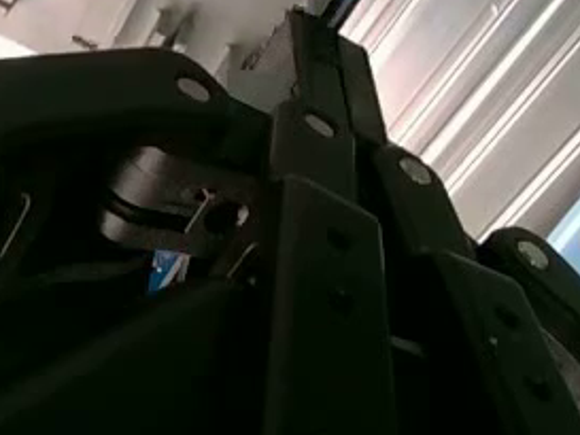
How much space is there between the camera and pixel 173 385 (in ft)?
0.254

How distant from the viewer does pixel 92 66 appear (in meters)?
0.107

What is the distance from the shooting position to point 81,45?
0.371 metres

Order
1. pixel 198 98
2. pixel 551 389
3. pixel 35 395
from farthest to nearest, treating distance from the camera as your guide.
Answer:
pixel 198 98 → pixel 551 389 → pixel 35 395

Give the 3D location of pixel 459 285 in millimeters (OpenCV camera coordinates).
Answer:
(20, 8, 103)

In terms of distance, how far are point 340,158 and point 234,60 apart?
274 mm

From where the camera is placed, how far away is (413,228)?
118 millimetres

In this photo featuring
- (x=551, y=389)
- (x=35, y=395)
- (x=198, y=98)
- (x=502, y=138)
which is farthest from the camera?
(x=502, y=138)

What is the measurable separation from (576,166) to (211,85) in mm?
354

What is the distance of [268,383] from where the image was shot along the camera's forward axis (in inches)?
2.98

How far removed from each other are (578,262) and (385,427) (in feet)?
1.194

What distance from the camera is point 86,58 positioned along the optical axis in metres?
0.107

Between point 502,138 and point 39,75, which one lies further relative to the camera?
point 502,138

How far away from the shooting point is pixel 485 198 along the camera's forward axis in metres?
0.447

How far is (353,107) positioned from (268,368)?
0.073 metres

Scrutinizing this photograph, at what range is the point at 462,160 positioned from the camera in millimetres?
433

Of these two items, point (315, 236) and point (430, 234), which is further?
point (430, 234)

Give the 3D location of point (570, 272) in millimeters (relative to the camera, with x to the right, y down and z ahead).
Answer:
(42, 8, 130)

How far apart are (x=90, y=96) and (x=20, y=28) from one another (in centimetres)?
30.3

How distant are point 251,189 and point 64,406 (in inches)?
2.06

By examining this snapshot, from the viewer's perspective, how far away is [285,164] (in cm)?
11.1

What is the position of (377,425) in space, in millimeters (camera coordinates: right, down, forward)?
(8, 18, 77)

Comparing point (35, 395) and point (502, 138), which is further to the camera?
point (502, 138)
